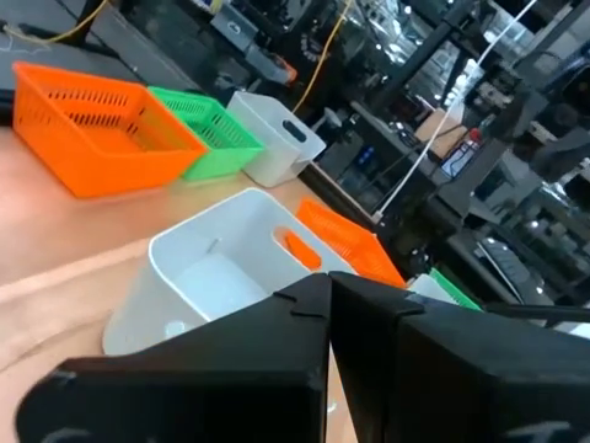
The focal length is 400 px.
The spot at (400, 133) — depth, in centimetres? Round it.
127 centimetres.
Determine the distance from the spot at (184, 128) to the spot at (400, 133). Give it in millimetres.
949 millimetres.
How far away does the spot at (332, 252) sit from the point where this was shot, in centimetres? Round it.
39 centimetres.
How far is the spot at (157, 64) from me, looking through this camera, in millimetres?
3217 millimetres.
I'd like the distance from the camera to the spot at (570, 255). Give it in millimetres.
3097 millimetres.
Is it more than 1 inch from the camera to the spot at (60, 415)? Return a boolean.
True
